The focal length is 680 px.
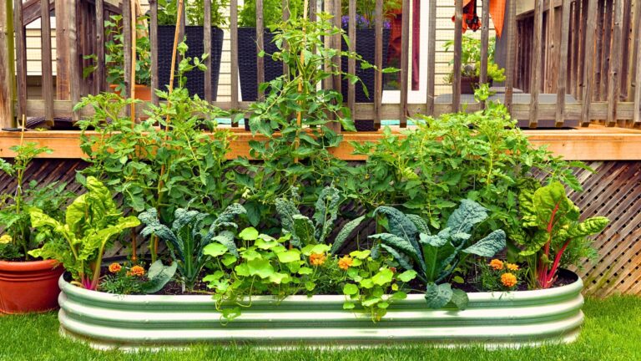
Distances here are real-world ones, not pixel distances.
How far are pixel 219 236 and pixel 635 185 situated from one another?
2556 millimetres

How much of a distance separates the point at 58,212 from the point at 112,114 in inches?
24.8

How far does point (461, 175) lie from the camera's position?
3514 mm

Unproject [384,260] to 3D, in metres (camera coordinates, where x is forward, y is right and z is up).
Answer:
(3.27, 0.31, -0.38)

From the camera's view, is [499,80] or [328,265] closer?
[328,265]

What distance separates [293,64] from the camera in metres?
3.61

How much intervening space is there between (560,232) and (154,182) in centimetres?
217

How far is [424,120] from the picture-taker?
366cm

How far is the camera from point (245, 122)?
4.02 metres

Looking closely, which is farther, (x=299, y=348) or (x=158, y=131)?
(x=158, y=131)

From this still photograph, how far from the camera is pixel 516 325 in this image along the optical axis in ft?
10.2

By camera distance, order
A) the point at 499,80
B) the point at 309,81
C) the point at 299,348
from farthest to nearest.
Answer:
1. the point at 499,80
2. the point at 309,81
3. the point at 299,348

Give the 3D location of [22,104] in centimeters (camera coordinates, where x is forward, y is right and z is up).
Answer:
(390, -171, 44)

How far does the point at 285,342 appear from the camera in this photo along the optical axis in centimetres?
304

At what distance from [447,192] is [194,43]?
1692 mm

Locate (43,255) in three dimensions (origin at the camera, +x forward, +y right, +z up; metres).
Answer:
(3.33, -1.35, -0.37)

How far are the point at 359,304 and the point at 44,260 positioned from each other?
5.59ft

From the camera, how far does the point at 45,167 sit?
3.97m

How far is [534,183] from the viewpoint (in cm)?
359

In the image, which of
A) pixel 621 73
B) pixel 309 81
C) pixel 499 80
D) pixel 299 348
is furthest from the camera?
pixel 499 80

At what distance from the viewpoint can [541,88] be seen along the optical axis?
19.9ft

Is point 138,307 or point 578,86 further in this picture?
point 578,86

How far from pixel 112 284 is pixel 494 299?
1.78 metres
